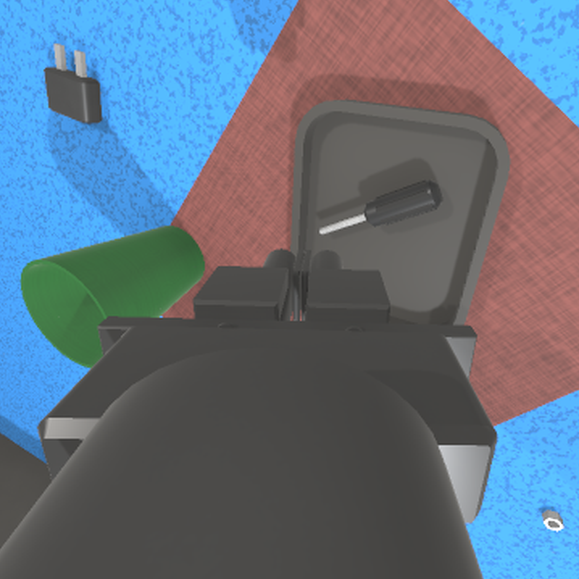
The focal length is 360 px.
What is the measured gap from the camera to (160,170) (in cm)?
31.9

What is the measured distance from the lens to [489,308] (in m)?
0.238

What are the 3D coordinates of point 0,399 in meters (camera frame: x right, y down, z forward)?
(-0.494, 0.175, 0.754)

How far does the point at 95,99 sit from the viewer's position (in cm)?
30.4

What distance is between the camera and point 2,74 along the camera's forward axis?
35.4 cm

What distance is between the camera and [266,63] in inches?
8.98

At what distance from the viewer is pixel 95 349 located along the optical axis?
0.313m

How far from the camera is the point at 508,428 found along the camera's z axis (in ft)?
0.915

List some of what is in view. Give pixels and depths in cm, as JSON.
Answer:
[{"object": "cup", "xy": [113, 283], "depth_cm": 26.7}, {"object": "nut", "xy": [552, 520], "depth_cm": 29.4}, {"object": "plug", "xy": [73, 89], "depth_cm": 29.6}, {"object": "tray", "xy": [389, 162], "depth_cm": 21.9}, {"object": "screwdriver", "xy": [395, 205], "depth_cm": 21.2}]

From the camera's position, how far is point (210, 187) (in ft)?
0.991
